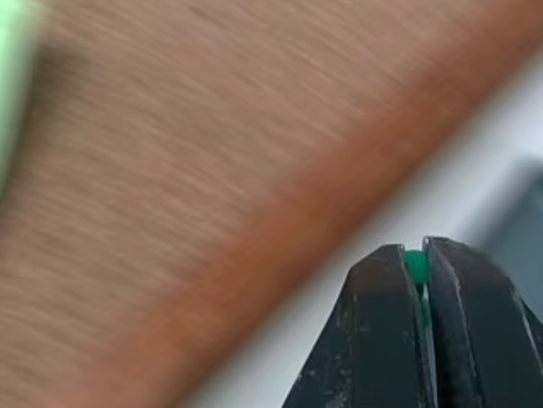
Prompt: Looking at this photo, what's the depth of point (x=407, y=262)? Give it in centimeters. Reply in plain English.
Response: Somewhere near 8.9 cm.

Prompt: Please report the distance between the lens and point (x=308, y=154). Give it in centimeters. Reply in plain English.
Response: Approximately 15.9 cm.

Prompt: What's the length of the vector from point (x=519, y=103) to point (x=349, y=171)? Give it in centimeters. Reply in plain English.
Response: It's about 5.8 cm.

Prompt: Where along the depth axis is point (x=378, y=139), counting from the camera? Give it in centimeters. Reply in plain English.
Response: 16.1 cm.

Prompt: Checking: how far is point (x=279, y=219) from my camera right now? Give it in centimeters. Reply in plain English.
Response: 15.0 cm, roughly.

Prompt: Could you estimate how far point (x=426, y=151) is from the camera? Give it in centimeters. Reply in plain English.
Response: Roughly 16.4 cm from the viewpoint.

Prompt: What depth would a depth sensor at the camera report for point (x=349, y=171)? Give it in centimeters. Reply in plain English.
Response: About 15.7 cm from the camera.

